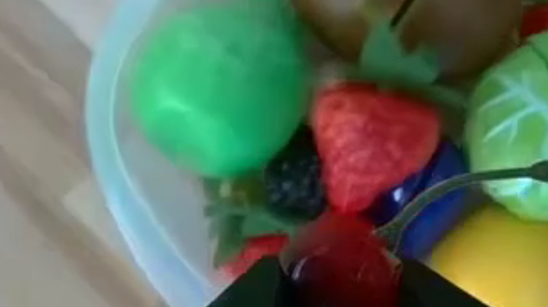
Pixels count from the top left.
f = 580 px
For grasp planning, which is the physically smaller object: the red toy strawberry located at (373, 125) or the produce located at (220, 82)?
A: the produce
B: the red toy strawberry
B
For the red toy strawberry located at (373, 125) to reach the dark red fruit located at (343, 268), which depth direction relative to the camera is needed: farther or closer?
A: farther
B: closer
B
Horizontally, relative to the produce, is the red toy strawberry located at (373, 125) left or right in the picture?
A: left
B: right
B
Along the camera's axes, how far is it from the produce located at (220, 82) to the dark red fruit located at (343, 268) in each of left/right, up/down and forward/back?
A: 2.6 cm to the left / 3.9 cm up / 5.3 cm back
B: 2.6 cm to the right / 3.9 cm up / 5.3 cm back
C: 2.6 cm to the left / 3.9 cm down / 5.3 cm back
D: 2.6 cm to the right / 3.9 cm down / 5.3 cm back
D
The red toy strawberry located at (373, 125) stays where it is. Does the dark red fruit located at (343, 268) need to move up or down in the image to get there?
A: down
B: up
B
